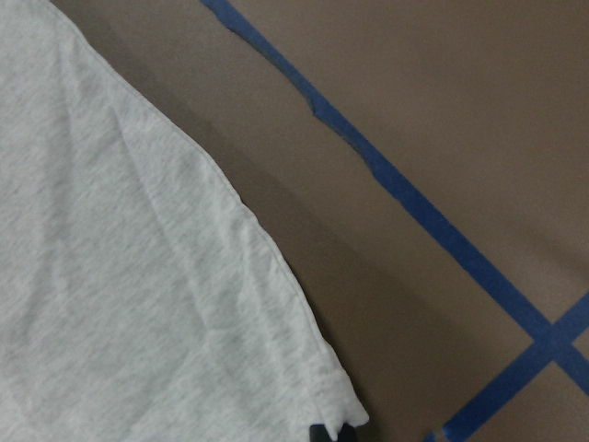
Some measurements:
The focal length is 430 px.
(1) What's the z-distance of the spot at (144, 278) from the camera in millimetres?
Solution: 203 millimetres
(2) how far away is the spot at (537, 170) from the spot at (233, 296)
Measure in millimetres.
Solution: 146 millimetres
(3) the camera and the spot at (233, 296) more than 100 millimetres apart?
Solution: yes
